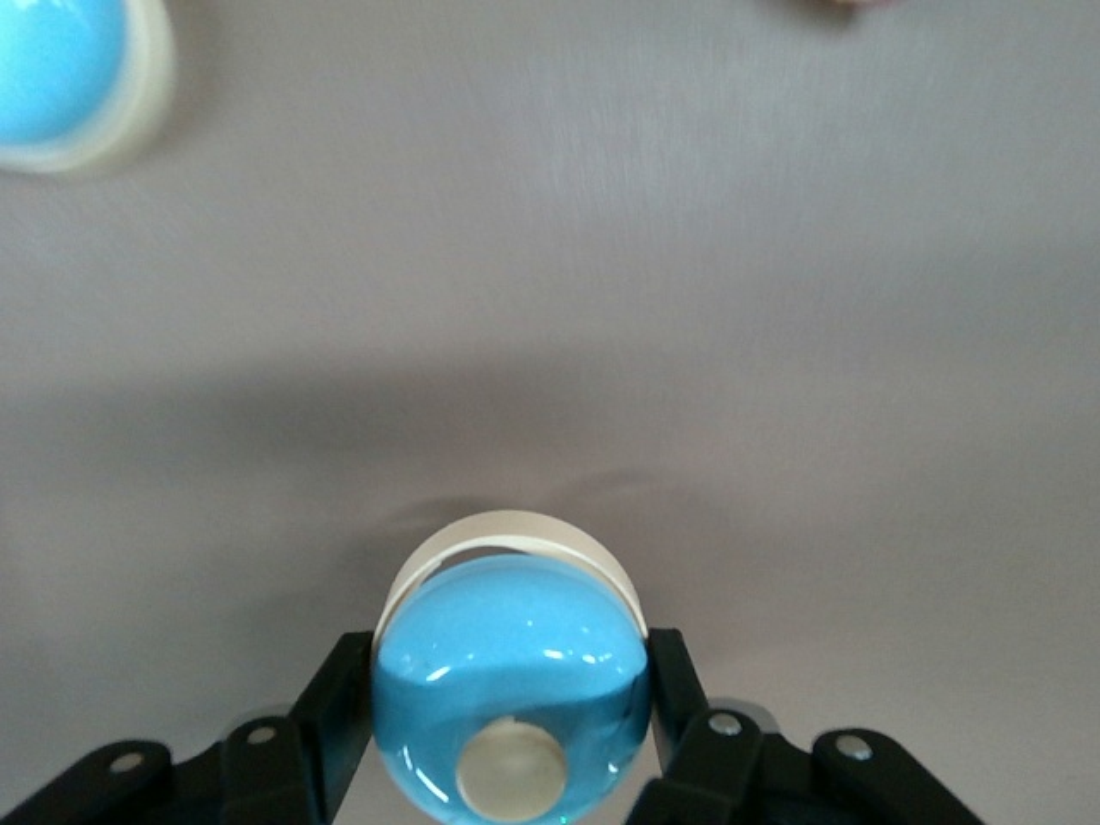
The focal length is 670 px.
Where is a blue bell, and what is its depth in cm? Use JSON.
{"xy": [509, 678], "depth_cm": 11.7}
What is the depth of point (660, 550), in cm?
20.0
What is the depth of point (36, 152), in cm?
15.5
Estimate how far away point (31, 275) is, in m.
0.18
